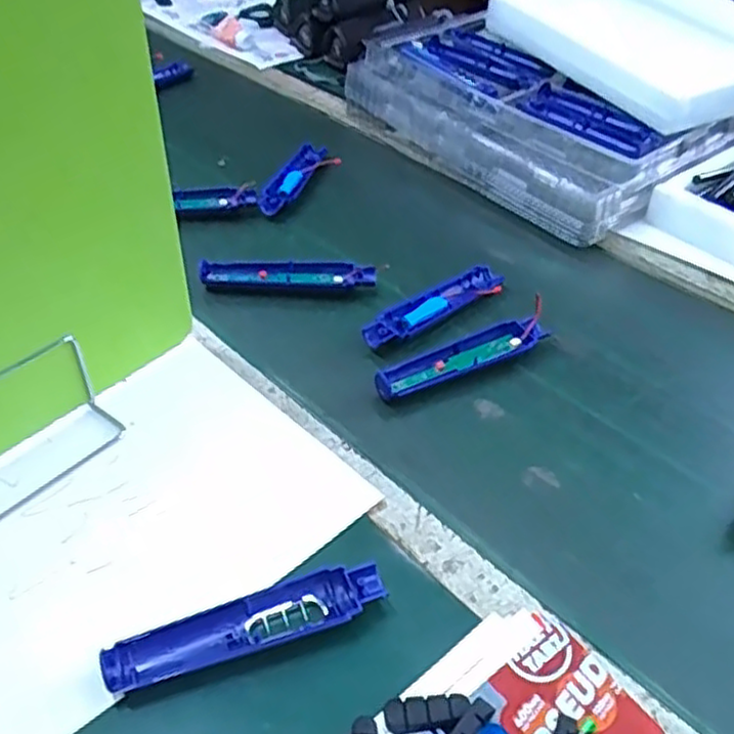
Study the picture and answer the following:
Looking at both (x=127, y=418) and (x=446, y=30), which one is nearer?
(x=127, y=418)

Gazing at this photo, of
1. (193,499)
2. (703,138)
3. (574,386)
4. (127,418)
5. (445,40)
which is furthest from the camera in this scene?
(445,40)

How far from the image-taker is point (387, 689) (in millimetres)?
433

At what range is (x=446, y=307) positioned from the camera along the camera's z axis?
71.8 cm

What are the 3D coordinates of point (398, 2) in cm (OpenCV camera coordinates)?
(5.0, -57.2, 117.4)

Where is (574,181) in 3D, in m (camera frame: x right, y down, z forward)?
(0.240, -0.214, 0.860)

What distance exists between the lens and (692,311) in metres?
0.76

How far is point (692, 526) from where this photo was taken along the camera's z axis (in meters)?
0.54

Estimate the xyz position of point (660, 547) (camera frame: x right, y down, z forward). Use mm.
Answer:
(211, 130, 529)

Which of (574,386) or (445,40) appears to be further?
(445,40)

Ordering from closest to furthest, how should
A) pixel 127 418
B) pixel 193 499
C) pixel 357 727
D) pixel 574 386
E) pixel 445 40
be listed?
pixel 357 727 → pixel 193 499 → pixel 127 418 → pixel 574 386 → pixel 445 40

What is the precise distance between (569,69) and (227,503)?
769mm

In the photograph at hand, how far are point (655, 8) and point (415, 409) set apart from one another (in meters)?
0.89

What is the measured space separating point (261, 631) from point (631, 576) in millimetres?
258

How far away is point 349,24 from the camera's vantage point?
117.2 cm

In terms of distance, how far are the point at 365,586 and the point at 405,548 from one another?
0.05 metres

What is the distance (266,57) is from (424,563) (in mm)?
992

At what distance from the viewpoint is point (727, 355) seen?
27.62 inches

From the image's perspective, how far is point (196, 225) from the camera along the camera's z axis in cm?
82.5

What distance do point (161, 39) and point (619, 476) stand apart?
3.180 feet

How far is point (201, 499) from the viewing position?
542 millimetres

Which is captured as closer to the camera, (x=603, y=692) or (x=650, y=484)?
(x=603, y=692)

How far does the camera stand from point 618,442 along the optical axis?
1.981 feet
